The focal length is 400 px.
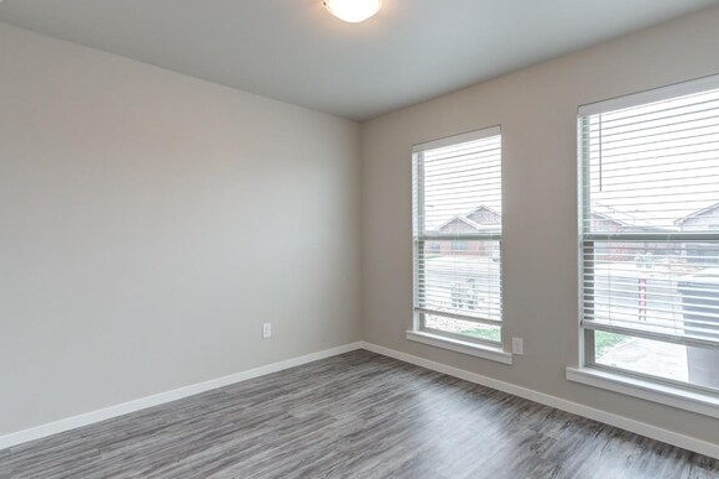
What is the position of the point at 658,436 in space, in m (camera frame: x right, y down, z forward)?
(1.82, 1.20, 2.41)

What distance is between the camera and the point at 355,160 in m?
4.44

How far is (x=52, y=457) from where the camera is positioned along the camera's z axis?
7.53ft

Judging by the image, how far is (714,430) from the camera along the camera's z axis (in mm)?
2240

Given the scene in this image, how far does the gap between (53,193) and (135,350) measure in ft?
3.97

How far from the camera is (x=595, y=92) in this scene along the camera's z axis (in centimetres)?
268

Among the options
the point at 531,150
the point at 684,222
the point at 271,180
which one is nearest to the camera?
the point at 684,222

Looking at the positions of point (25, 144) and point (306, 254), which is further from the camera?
point (306, 254)

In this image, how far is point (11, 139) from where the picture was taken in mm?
2417

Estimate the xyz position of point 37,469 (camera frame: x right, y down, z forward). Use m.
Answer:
(-1.77, 1.27, 2.18)

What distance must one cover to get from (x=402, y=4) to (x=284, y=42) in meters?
0.86

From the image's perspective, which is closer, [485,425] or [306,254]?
[485,425]

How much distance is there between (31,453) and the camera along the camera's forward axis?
2.33 metres

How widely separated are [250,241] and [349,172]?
142cm

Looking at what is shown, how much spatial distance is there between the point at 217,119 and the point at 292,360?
2.31 meters

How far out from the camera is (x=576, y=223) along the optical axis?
280 cm

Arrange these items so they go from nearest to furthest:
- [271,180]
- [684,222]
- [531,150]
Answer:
[684,222] → [531,150] → [271,180]

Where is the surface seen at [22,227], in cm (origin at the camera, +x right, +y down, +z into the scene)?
(-209, -8, 245)

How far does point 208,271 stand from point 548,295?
2689 millimetres

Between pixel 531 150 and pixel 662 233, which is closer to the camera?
pixel 662 233

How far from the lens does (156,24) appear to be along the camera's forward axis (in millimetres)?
2400

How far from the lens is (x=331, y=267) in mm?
4199

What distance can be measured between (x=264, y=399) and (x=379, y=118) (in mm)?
2965
